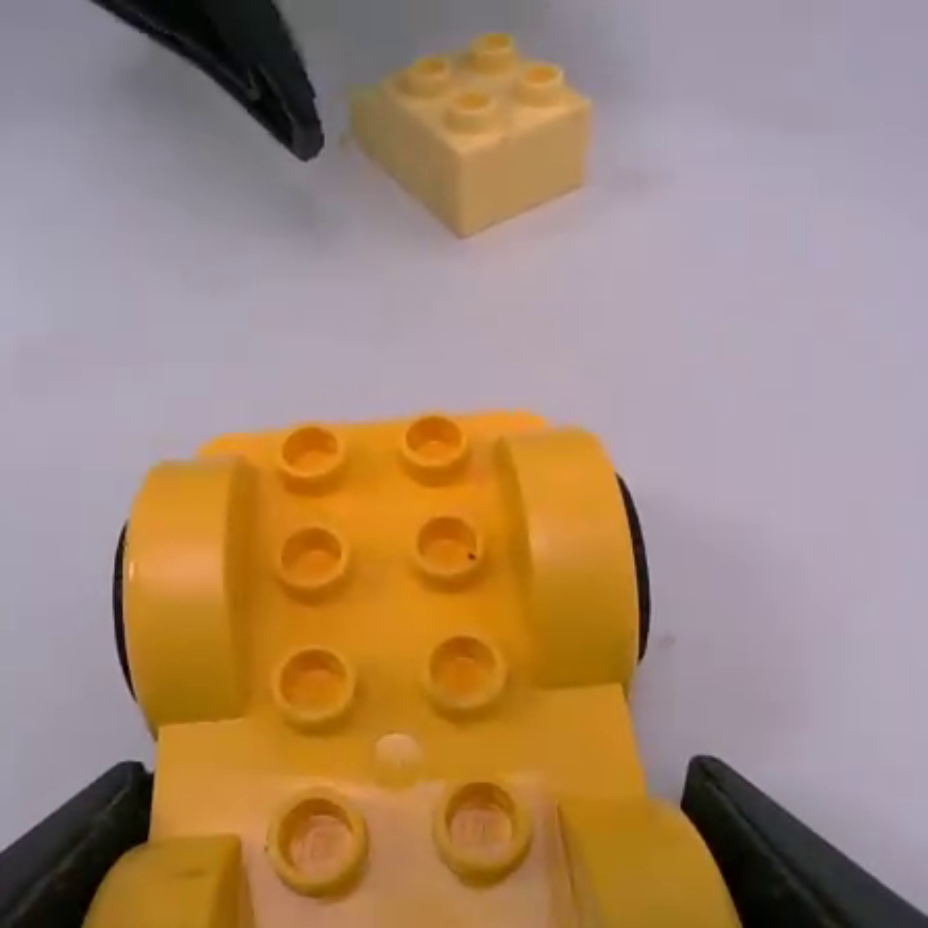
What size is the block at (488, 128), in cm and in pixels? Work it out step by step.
True size ≈ 4.1 cm
Edge pixels: (390, 172), (572, 91)
Size in the image = sqrt((572 - 390)^2 + (172 - 91)^2) = 199 px
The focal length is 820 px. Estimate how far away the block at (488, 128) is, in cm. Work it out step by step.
Depth = focal length * true size / size in the image = 820 * 4.1 / 199 = 16.9 cm
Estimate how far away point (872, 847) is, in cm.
9.7
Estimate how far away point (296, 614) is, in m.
0.094
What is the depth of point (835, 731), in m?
0.105
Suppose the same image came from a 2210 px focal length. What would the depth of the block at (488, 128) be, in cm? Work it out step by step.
Depth = focal length * true size / size in the image = 2210 * 4.1 / 199 = 45.5 cm
